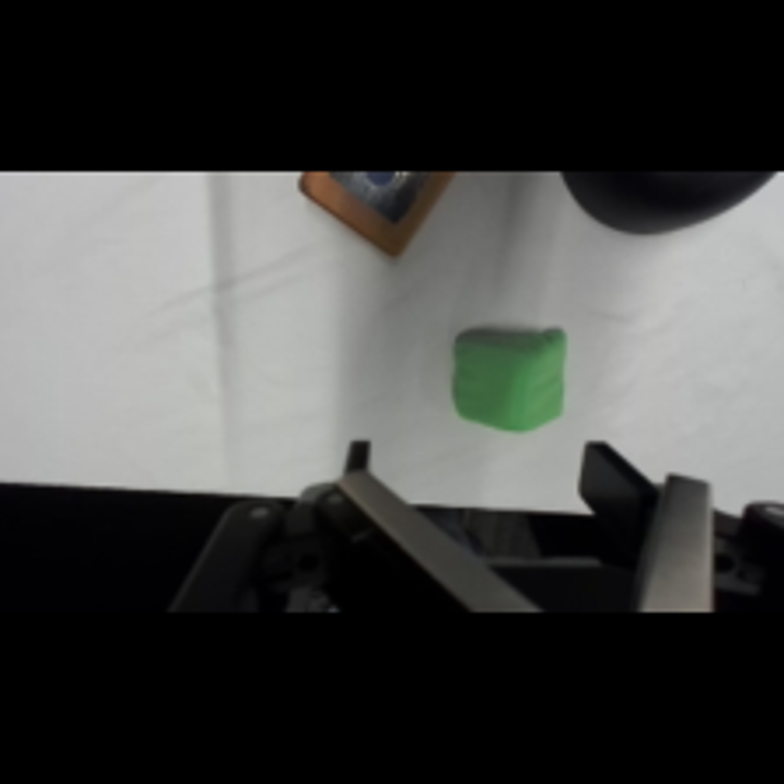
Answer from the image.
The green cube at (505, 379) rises 4.9 centimeters from the tabletop.
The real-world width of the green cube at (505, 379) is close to 9.3 centimeters.
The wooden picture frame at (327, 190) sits 30.2 centimeters from the camera.
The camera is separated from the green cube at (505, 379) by 35.4 centimeters.
